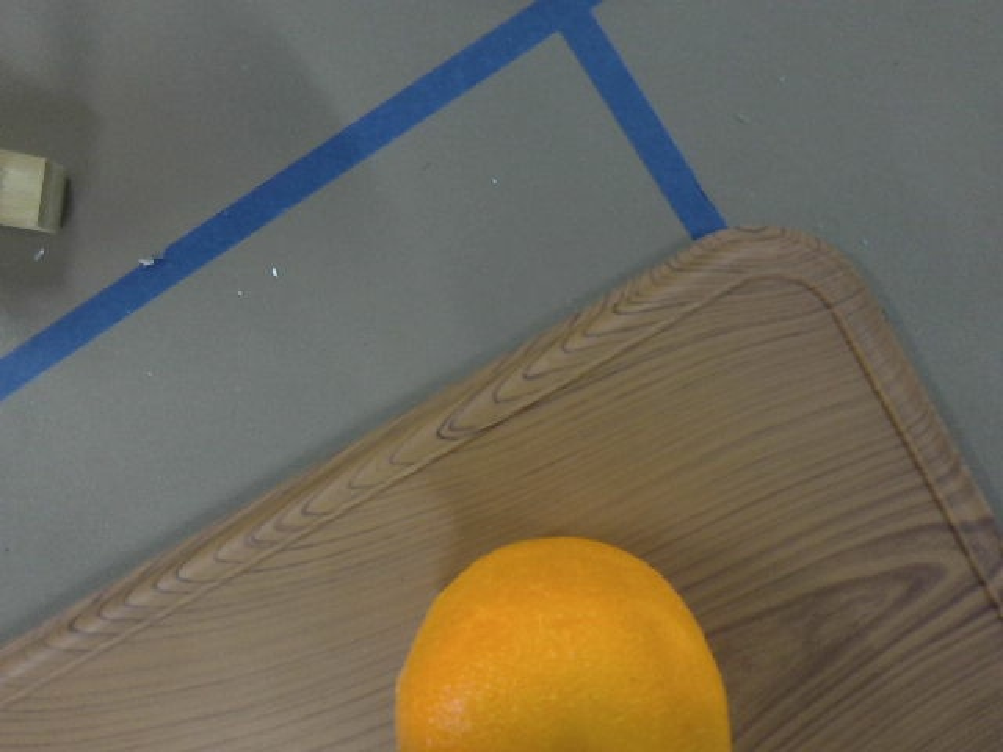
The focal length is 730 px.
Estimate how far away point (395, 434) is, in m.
0.20
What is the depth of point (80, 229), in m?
0.20
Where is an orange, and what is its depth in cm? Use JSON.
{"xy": [566, 652], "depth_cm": 14.2}
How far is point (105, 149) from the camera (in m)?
0.20
